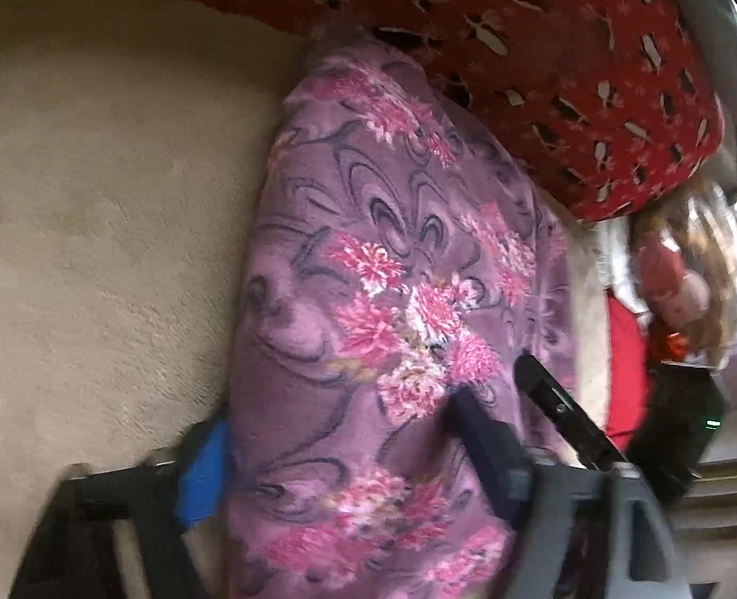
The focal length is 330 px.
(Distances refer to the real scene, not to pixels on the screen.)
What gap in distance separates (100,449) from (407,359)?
107 mm

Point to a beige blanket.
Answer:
[75,221]

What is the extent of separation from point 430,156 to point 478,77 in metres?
0.192

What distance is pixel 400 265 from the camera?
0.373 ft

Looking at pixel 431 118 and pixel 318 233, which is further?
pixel 431 118

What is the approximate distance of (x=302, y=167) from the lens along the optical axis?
0.102m

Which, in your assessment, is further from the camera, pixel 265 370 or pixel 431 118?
pixel 431 118

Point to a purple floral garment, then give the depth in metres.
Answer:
[393,301], 0.109 metres

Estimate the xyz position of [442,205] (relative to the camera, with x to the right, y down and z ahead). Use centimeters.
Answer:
(3.3, -4.2, 13.8)

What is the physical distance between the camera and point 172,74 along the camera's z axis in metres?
0.112

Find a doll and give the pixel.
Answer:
(684, 285)

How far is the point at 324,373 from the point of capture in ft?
0.296

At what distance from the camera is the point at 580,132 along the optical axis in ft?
0.901

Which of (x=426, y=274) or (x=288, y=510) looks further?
(x=426, y=274)

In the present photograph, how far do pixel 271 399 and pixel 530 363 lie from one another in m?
0.147

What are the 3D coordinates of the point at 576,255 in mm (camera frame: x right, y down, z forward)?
(226, -48, 302)

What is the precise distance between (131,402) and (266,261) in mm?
63

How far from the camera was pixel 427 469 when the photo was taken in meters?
0.104

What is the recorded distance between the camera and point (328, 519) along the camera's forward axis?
0.265 feet

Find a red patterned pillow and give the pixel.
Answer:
(578, 62)

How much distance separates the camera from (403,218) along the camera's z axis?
0.119 meters
